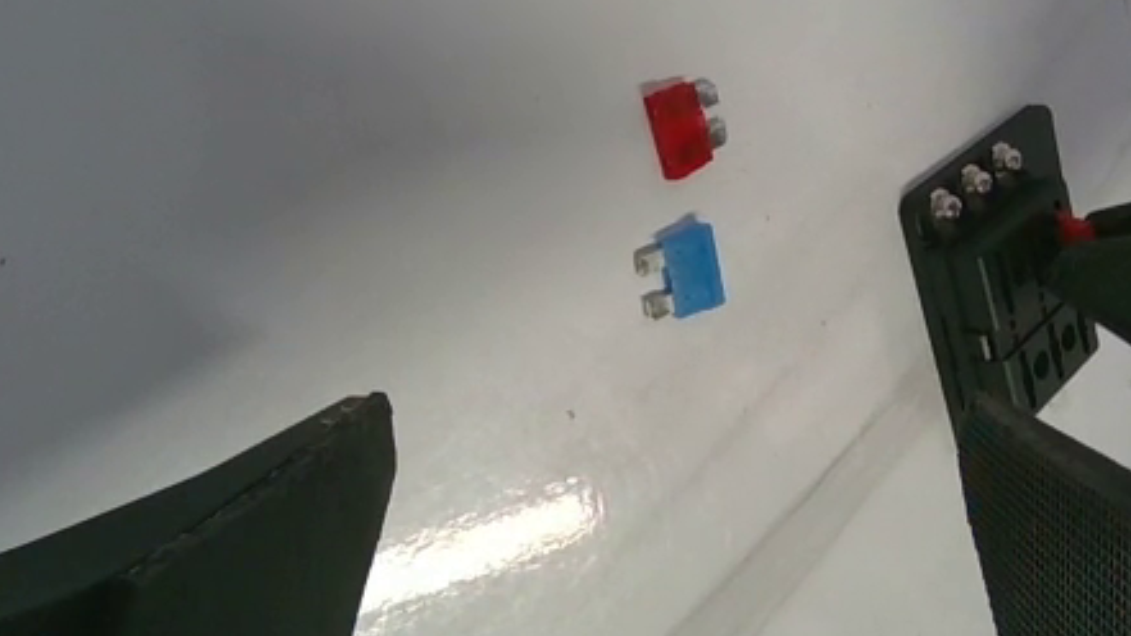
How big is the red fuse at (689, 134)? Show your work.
Physical size ≈ 1.9 cm
Edge pixels: (675, 80), (698, 166)
Size in pixels = √((698 - 675)² + (166 - 80)²) = 89 px
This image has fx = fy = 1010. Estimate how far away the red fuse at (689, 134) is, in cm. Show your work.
Distance from the camera = focal length × physical size / size in pixels = 1010 × 1.9 / 89 = 21.6 cm
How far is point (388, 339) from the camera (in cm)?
18.0
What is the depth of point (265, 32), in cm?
16.1
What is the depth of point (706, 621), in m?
0.238
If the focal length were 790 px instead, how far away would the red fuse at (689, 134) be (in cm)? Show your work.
Distance from the camera = focal length × physical size / size in pixels = 790 × 1.9 / 89 = 16.9 cm
